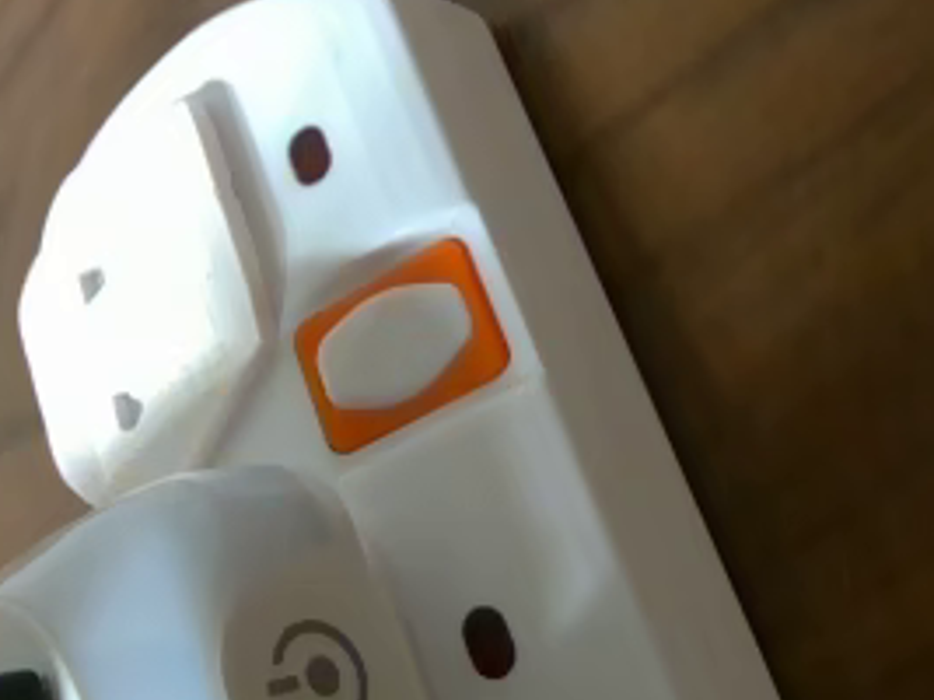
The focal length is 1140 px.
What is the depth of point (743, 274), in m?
0.115
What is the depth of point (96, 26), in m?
0.196
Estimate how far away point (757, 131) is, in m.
0.113
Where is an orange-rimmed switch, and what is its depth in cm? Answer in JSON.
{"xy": [404, 344], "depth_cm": 11.5}
